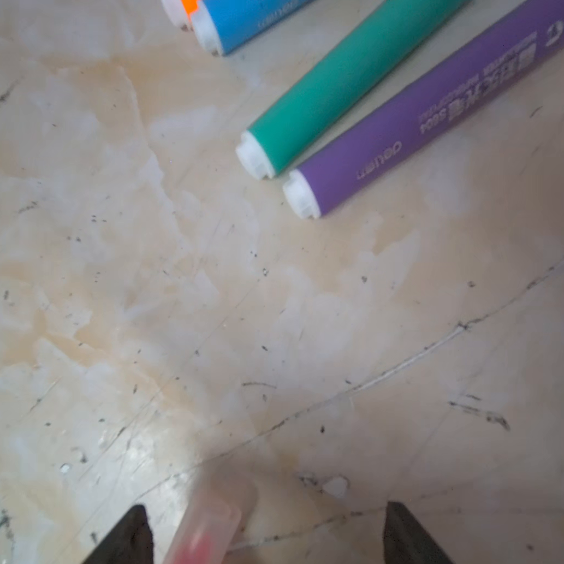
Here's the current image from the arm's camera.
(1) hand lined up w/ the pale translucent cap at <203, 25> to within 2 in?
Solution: No.
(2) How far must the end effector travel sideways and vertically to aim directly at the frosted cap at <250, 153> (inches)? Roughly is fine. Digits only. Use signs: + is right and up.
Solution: 0, 3
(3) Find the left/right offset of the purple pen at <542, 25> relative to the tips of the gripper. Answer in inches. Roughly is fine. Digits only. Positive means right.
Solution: 3
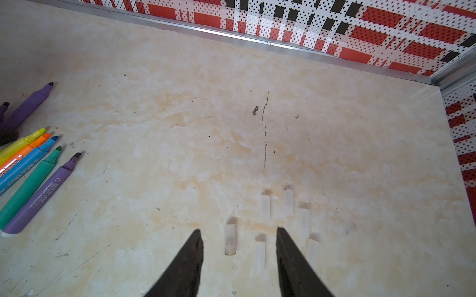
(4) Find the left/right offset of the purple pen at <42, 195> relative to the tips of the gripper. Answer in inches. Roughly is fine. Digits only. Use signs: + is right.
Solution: -11
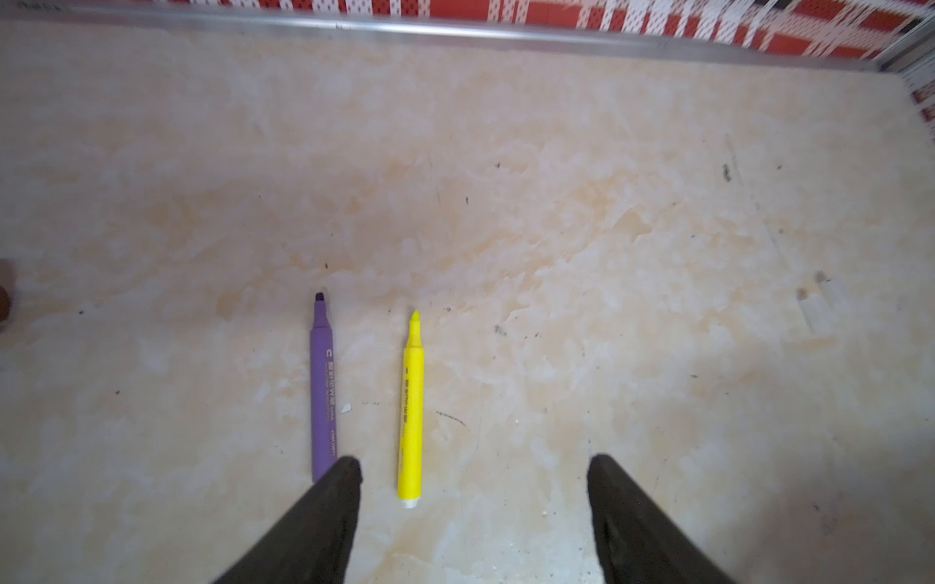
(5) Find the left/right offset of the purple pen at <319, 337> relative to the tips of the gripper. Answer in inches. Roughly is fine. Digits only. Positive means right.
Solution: -4
